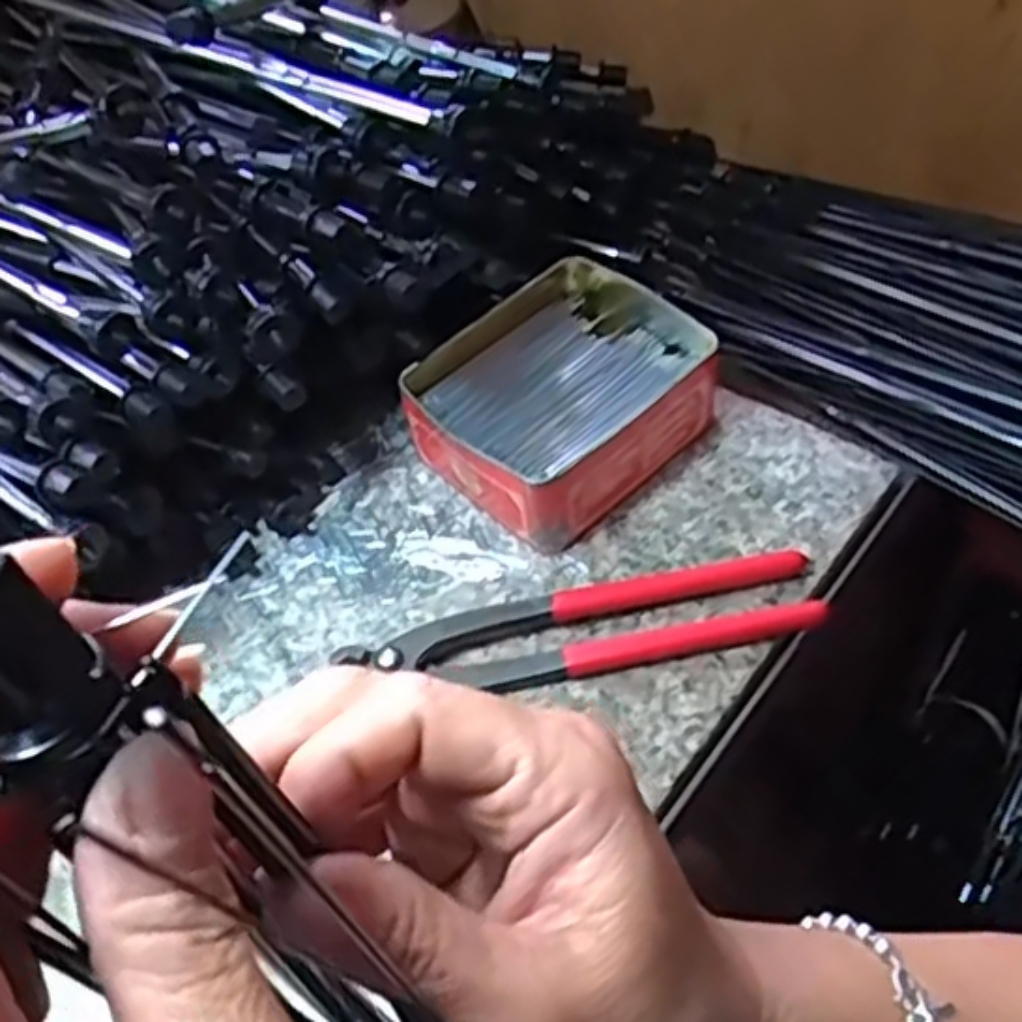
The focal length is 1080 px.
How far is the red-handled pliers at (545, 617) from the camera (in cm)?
43.9
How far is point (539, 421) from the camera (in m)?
0.471
